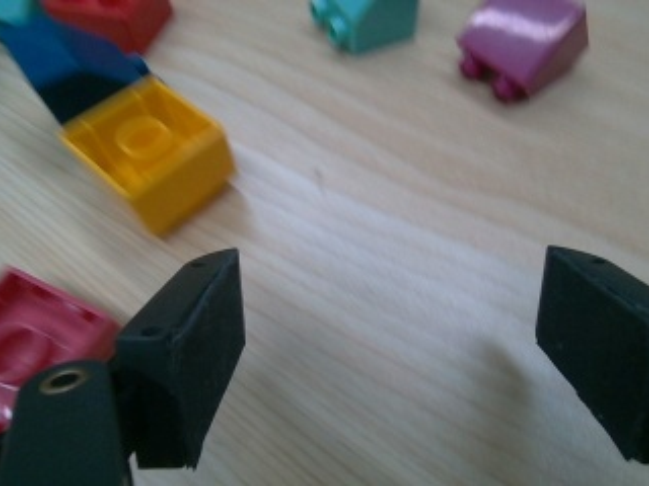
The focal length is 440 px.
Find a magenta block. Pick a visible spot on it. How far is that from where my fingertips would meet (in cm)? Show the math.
Where the fingertips would meet: at (387, 269), depth ≈ 11.2 cm
Magenta block: at (524, 37), depth ≈ 15.0 cm
Forward = object depth - fingertip depth = 15.0 - 11.2 = 3.8 cm
Right of the fingertips ≈ 5.0 cm
Down from the fingertips ≈ -7.7 cm
Distance = √(forward² + right² + down²) = √(3.8² + 5.0² + (-7.7)²) = 9.9 cm
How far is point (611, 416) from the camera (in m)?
0.071
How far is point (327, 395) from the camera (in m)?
0.106
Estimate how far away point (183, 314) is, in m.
0.066
